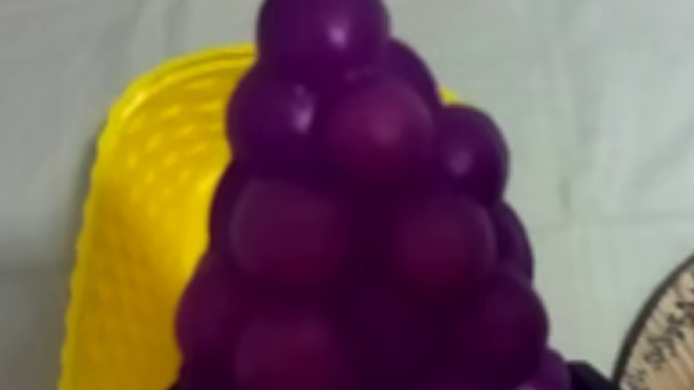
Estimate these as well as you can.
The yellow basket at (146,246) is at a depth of 39 cm.
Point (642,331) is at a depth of 41 cm.
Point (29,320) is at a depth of 41 cm.
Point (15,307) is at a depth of 42 cm.
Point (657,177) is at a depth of 45 cm.
